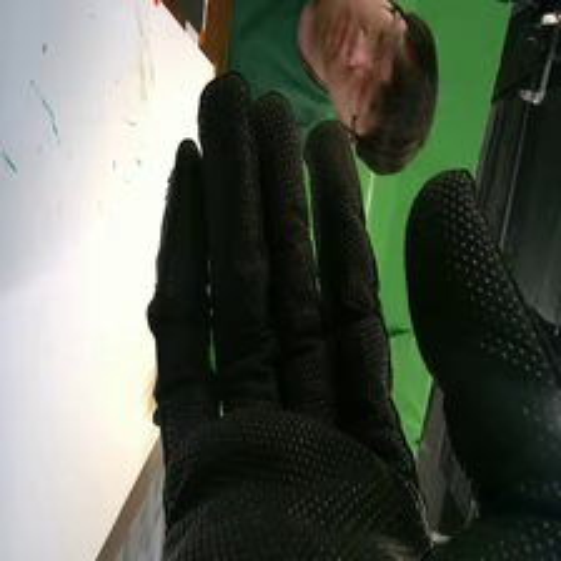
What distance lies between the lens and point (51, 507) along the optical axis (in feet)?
0.652

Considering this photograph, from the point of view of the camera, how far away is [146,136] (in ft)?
0.859

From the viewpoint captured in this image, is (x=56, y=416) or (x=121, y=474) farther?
(x=121, y=474)

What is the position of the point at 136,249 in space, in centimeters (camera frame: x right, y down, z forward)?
(-14.0, -1.6, 26.8)

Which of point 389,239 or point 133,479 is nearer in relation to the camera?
point 133,479

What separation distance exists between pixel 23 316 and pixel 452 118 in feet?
4.929

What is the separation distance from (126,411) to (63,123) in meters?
0.173

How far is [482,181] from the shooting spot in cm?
233.8

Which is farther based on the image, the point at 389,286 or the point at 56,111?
the point at 389,286

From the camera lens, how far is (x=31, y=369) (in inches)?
6.68

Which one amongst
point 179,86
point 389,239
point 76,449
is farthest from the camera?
point 389,239

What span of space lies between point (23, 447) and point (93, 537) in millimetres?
108

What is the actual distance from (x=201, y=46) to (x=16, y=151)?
0.253 meters

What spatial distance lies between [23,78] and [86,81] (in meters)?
0.042

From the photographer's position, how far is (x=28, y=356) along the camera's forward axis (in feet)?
0.547

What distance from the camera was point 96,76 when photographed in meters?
0.192

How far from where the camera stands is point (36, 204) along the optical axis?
0.160m

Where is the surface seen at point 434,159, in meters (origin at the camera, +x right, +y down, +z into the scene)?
(0.699, -0.311, 1.300)

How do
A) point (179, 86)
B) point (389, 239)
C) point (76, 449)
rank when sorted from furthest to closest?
point (389, 239), point (179, 86), point (76, 449)

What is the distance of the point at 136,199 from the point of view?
0.847 feet

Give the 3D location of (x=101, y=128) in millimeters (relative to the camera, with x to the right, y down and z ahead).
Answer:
(-132, -61, 204)

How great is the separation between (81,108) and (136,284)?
0.114 m

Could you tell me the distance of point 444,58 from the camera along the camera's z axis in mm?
1246
